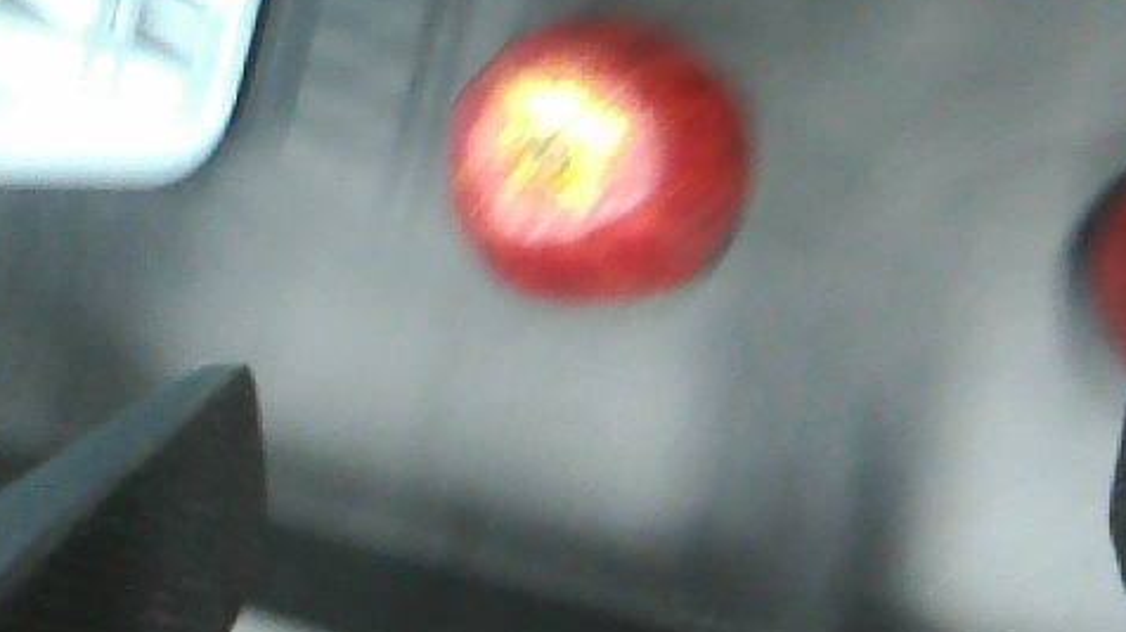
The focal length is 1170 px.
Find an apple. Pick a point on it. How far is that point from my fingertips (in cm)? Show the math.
Where the fingertips would meet: pixel (695, 451), depth ~ 12.0 cm
Apple: pixel (602, 157), depth ~ 25.0 cm
Forward = object depth - fingertip depth = 25.0 - 12.0 = 13.0 cm
Right of the fingertips ~ -2.0 cm
Down from the fingertips ~ -3.0 cm
Distance = sqrt(forward**2 + right**2 + down**2) = sqrt(13.0**2 + (-2.0)**2 + (-3.0)**2) = 13.5 cm
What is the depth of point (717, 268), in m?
0.323
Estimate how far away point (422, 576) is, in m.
0.311
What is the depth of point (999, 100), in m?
0.316
